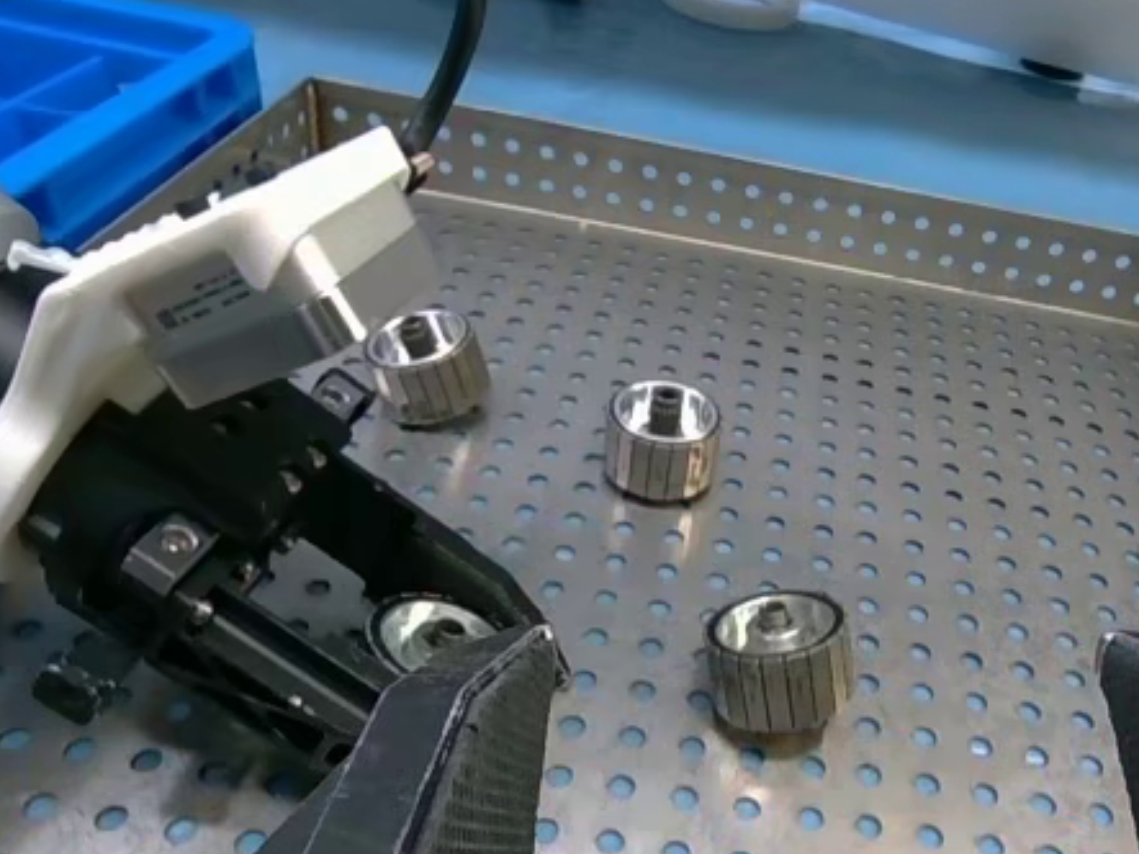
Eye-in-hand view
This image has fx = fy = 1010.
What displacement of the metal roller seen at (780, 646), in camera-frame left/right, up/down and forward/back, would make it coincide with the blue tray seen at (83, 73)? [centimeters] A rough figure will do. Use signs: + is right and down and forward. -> -27, -22, 16
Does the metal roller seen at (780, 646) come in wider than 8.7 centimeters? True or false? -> False.
